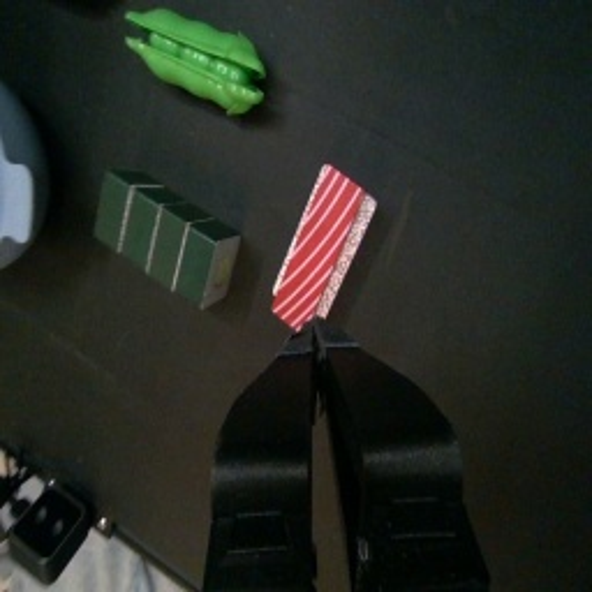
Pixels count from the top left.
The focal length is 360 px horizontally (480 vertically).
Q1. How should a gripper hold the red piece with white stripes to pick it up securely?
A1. Gently, across its narrow sides

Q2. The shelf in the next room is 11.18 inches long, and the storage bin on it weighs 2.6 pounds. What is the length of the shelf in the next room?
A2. The shelf is 11.18 inches long.

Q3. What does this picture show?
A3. A black gripper points at a red-and-white striped toy sushi piece on a dark surface, with a dark green segmented block and an open green pea pod nearby.

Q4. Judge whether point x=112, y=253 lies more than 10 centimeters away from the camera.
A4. Yes.

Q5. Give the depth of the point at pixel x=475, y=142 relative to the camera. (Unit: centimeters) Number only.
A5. 20.9

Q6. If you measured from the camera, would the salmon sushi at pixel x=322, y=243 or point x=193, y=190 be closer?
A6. salmon sushi at pixel x=322, y=243

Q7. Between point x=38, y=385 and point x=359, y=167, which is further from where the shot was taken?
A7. point x=38, y=385

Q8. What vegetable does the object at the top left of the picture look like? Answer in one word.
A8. Peas

